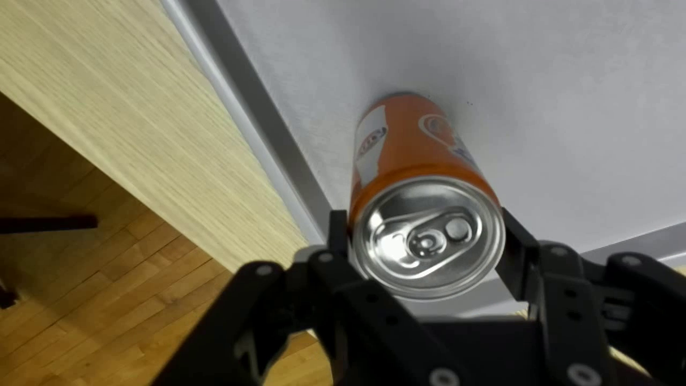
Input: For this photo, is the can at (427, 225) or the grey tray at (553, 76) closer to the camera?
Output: can
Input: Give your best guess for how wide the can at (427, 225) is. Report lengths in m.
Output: 0.051
